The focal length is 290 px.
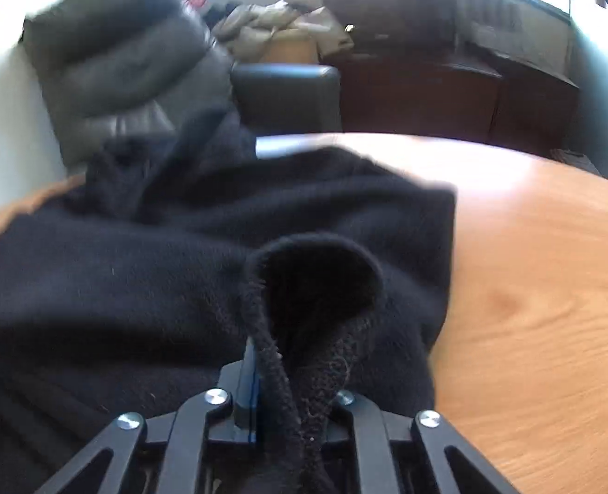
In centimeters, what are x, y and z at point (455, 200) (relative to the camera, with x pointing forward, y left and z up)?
(19.6, -11.5, 3.6)

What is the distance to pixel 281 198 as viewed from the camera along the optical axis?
207 mm

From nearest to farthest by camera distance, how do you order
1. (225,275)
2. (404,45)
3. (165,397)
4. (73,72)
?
1. (165,397)
2. (225,275)
3. (73,72)
4. (404,45)

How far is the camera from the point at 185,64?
2.463ft

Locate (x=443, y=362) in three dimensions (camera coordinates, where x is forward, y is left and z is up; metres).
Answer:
(0.147, -0.084, -0.066)

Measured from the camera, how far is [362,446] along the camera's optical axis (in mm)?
58

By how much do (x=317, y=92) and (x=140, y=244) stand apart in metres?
0.71

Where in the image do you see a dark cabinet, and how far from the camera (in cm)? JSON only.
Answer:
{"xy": [448, 94], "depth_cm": 95.0}

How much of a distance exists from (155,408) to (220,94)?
3.203 ft

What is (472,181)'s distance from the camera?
0.23 meters

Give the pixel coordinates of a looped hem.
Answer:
[309,276]

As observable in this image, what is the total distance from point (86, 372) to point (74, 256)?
11.0 cm

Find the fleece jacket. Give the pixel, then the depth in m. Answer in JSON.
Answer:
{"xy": [146, 276], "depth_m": 0.163}

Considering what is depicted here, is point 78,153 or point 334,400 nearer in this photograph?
point 334,400

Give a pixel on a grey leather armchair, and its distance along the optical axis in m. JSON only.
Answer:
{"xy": [123, 64], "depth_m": 0.618}

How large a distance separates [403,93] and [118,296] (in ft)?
3.87

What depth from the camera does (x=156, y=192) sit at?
0.842ft

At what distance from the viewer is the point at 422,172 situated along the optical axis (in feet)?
0.81

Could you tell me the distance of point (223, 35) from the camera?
891 mm

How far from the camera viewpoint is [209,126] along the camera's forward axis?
10.67 inches

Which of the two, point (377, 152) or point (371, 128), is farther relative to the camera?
point (371, 128)
